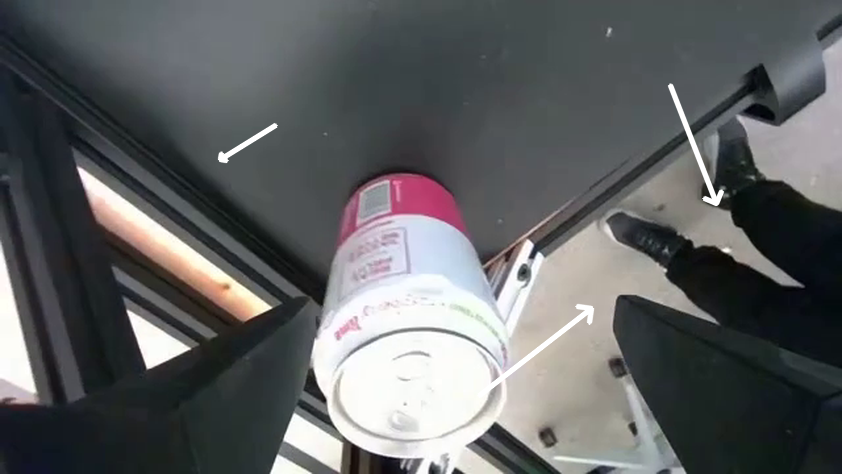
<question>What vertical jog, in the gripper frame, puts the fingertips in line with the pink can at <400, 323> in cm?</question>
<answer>1.3 down</answer>
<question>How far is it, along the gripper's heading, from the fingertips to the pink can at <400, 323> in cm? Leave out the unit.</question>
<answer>1.8</answer>
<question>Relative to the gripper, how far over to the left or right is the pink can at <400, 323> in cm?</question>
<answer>1.8 to the left</answer>
